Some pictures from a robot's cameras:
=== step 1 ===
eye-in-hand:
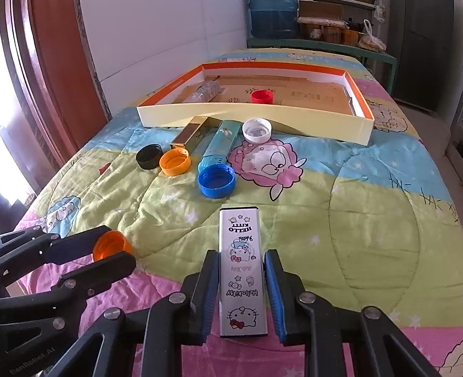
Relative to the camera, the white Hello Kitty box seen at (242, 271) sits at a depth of 11.3 centimetres.
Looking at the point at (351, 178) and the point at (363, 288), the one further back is the point at (351, 178).
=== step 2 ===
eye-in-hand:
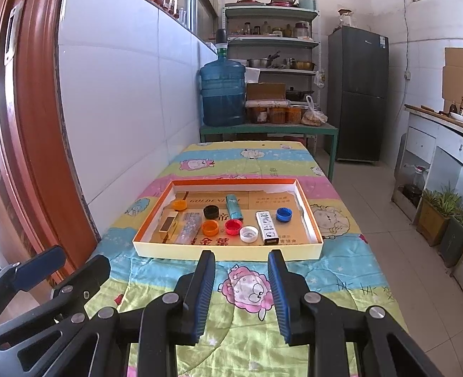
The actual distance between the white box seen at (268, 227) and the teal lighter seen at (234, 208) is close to 8.3 centimetres.
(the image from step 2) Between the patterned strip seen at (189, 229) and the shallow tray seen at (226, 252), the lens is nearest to the shallow tray.
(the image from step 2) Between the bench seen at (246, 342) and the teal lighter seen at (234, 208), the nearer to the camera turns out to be the bench.
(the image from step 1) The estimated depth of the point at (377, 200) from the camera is 15.5 centimetres.
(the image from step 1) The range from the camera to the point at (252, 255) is 11.7 centimetres.
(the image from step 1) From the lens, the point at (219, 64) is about 41.1 centimetres away.
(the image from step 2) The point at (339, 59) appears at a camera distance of 172.1 centimetres.
